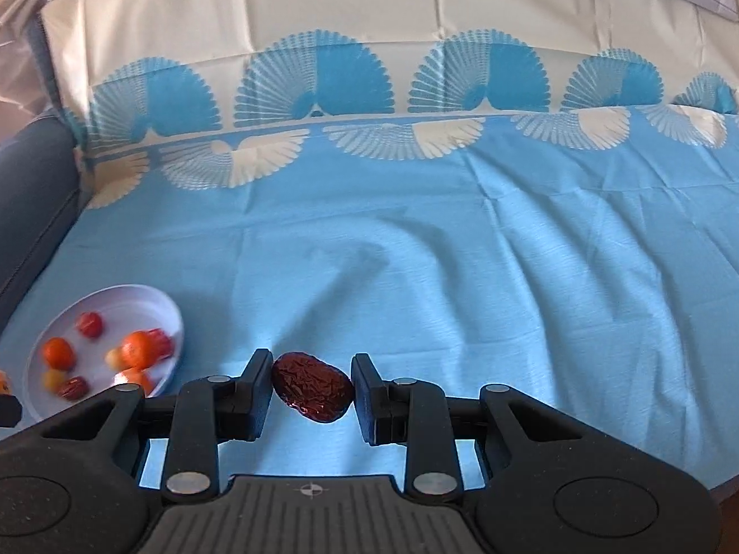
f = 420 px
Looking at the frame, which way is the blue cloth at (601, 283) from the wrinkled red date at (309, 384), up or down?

up

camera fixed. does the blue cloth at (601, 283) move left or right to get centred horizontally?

left

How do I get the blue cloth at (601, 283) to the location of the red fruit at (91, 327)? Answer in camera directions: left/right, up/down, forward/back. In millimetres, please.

left: 536, down: 49 and forward: 60

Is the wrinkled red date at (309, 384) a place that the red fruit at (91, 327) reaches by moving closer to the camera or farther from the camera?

closer

